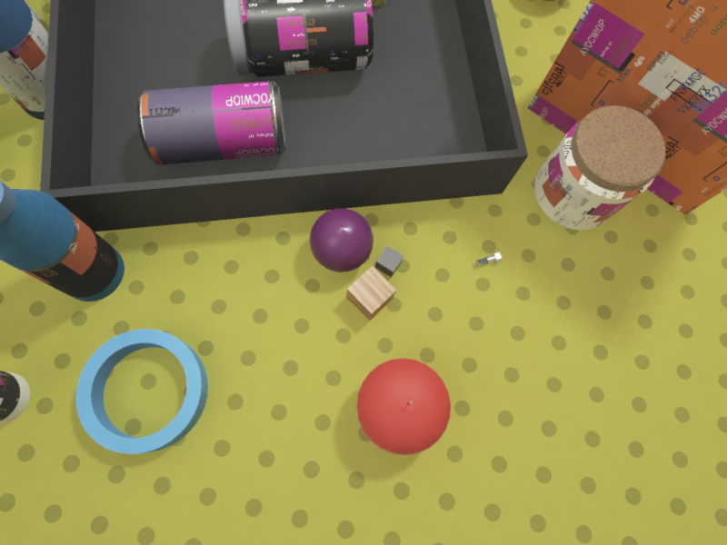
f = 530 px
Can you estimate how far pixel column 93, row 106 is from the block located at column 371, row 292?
337 mm
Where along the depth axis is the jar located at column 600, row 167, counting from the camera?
430 mm
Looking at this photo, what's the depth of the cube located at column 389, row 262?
480 mm
